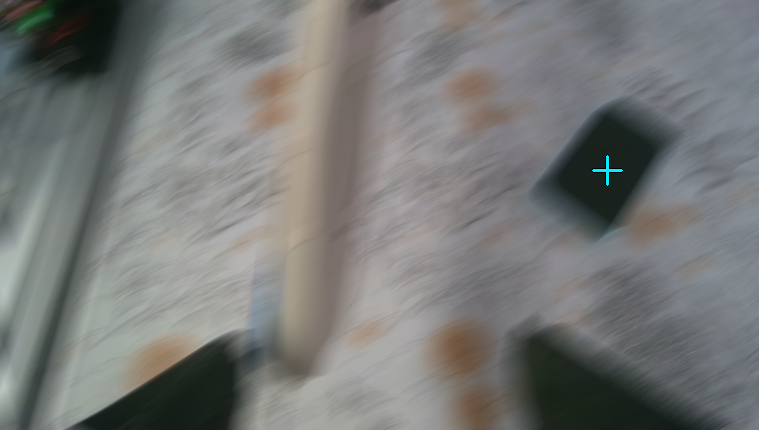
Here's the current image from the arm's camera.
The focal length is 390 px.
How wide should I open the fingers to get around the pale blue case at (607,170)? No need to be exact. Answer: 3 inches
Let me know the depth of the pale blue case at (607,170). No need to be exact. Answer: 14 inches
